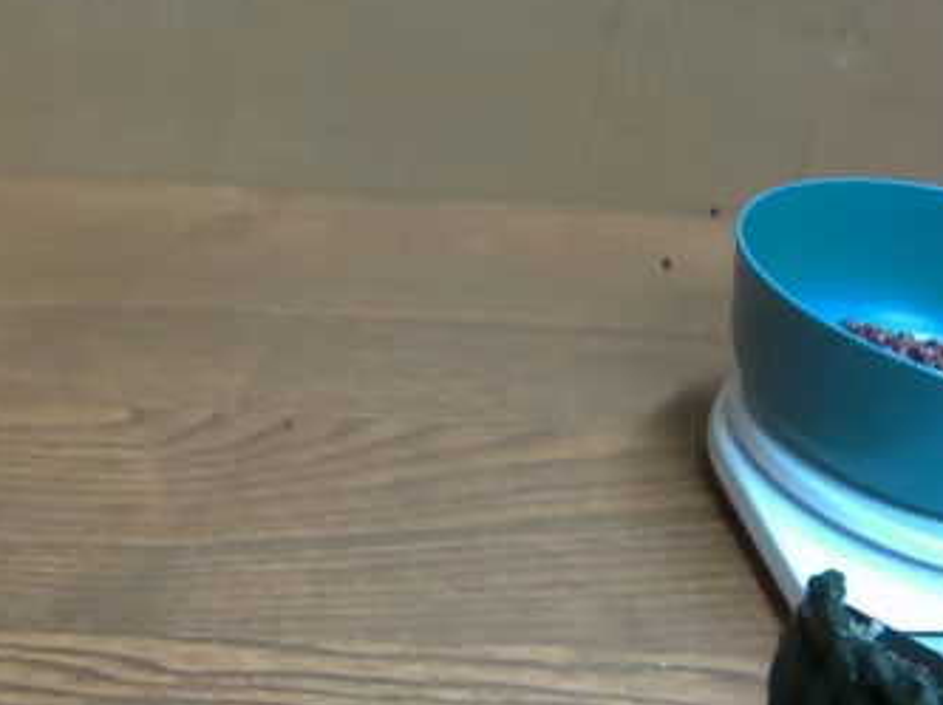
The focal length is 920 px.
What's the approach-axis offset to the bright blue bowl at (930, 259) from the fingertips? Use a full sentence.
The along-axis distance from the fingertips to the bright blue bowl at (930, 259) works out to 12 inches.
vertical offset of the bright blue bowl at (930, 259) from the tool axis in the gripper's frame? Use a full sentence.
For the arm to point straight at the bright blue bowl at (930, 259), its up/down shift in the gripper's own frame is 3 inches down.
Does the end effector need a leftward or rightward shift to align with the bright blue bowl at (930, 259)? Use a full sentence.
Measured against the claw, the bright blue bowl at (930, 259) lies right.
